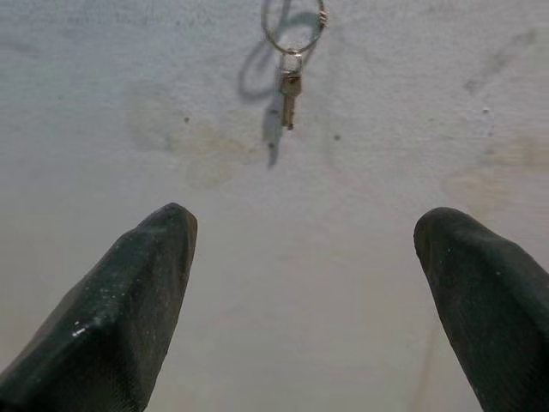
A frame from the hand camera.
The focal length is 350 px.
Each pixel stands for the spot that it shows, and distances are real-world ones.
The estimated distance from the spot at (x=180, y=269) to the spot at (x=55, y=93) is 184 mm.
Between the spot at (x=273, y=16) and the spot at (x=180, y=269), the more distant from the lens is the spot at (x=273, y=16).
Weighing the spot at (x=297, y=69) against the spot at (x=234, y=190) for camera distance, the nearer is the spot at (x=297, y=69).
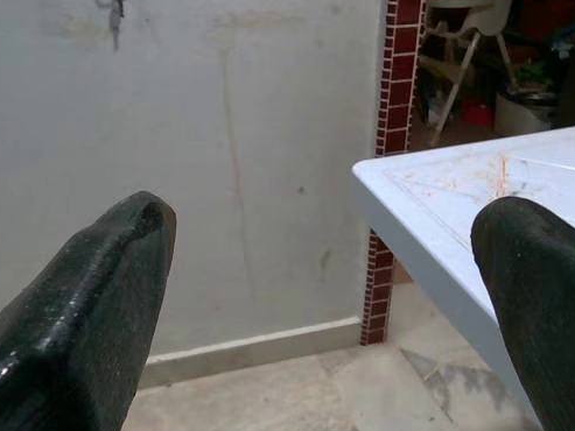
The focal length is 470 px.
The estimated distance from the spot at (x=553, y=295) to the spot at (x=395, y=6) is 853 mm.
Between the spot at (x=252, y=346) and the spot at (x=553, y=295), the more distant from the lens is the spot at (x=252, y=346).
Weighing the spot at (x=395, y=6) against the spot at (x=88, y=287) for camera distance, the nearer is the spot at (x=88, y=287).
